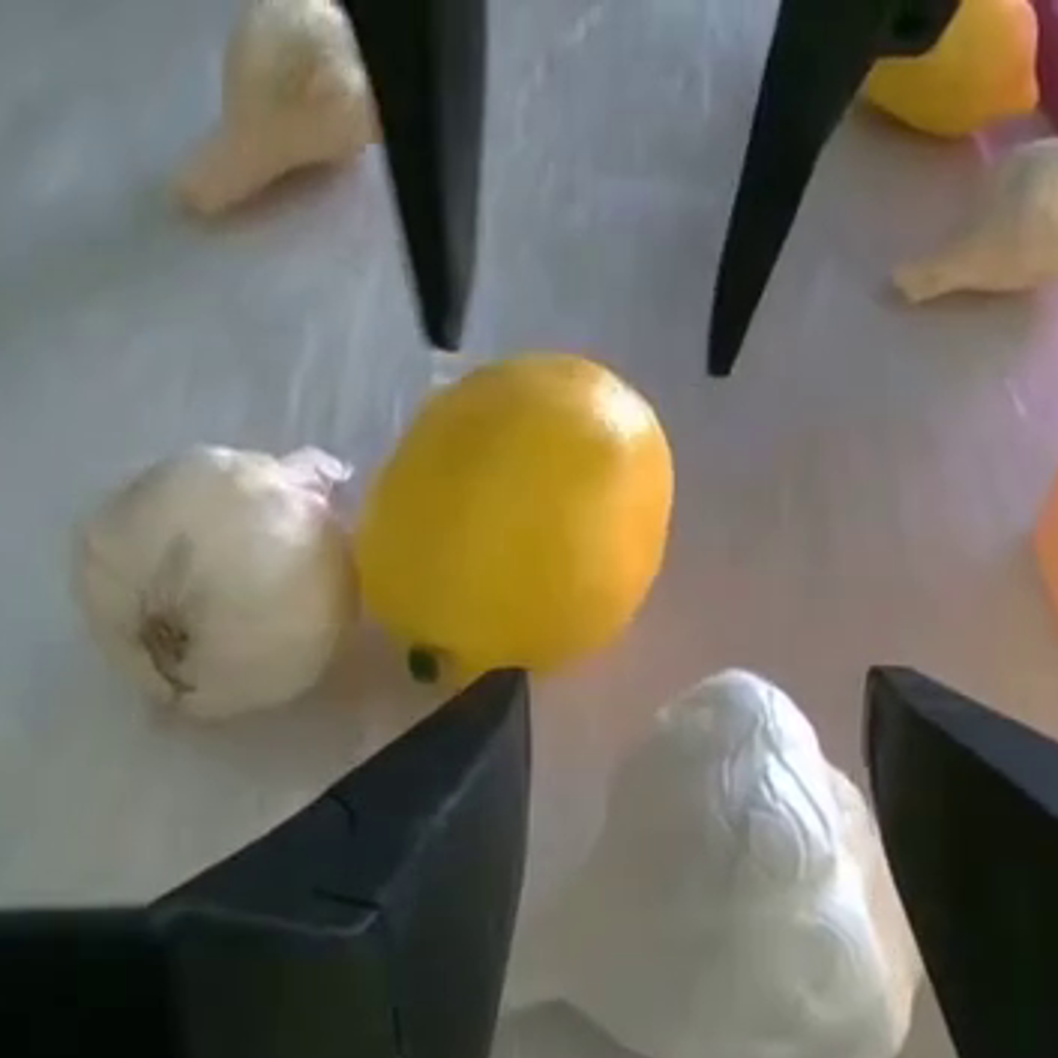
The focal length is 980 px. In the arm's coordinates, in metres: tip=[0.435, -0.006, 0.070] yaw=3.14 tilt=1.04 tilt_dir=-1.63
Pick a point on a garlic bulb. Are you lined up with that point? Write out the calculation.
Garlic bulb: pixel (753, 825)
Going straight down, the gripper lands at: (677, 816)
Gap right in the image ~ 0.009 m
Gap up in the image ~ -0.003 m
Image right, in the arm's axes = (cos(yaw), sin(yaw)) = (cos(3.14), sin(3.14)) = (-1.000, 0.002)
Image up, in the arm's axes = (-sin(yaw), cos(yaw)) = (-0.002, -1.000)
Move = gap right * image right + gap up * image up = 0.009 * (-1.000, 0.002) + (-0.003) * (-0.002, -1.000) = (-0.009, 0.003) m
Goal = tip + move = (0.435, -0.006) + (-0.009, 0.003) = (0.426, -0.003) m
Length of the move = sqrt((-0.009)**2 + 0.003**2) = 0.009 m
Lined up (within 0.02 m)? 0.009 < 0.02, so yes
